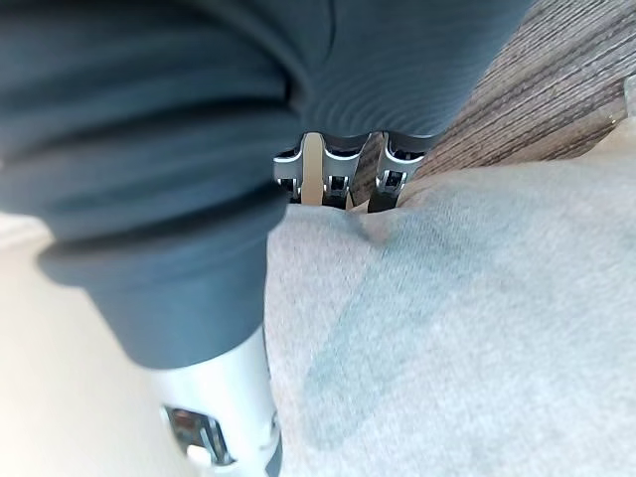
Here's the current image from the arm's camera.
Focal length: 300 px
What is the true 3D distance from point (427, 97) to point (494, 460)?
1) 7.9 cm
2) 2.8 cm
3) 13.2 cm
4) 4.7 cm
3) 13.2 cm

Tell me the distance from the camera to point (444, 35).
1) 9.6 cm
2) 5.4 cm
2) 5.4 cm

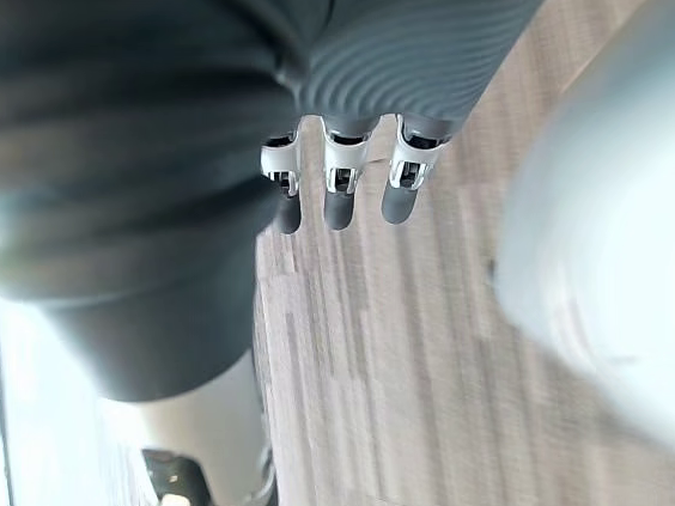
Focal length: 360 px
What is the true 3D distance from point (462, 270) to point (332, 323)?
1) 29.6 cm
2) 42.1 cm
1) 29.6 cm

Tell me the distance from the camera to point (462, 270).
1) 59.7 cm
2) 33.8 cm
1) 59.7 cm

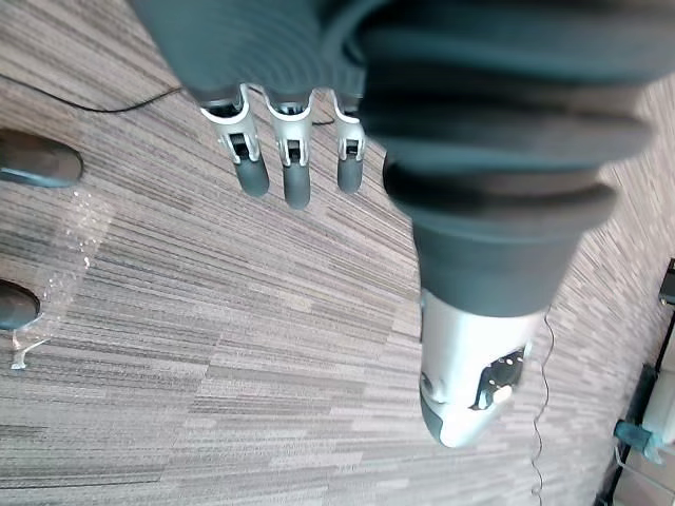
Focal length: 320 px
What is the true 3D distance from point (68, 378) to point (398, 263)?
1) 33.6 cm
2) 15.4 cm
3) 159.5 cm
4) 73.2 cm
4) 73.2 cm

Tell me the distance from the camera to point (398, 263).
1) 89.3 cm
2) 157.4 cm
3) 50.6 cm
1) 89.3 cm

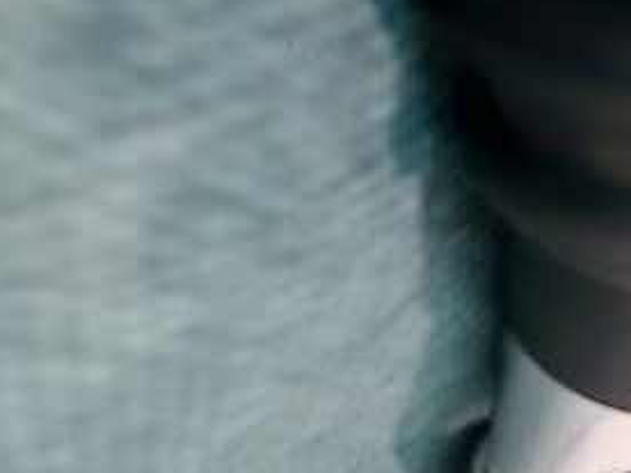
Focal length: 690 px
What is the true 3D distance from point (81, 266) to point (72, 46)?
1) 0.6 cm
2) 2.6 cm
3) 1.3 cm
2) 2.6 cm

Tell me the distance from the camera to point (33, 37).
1) 8.9 cm
2) 4.8 cm
1) 8.9 cm

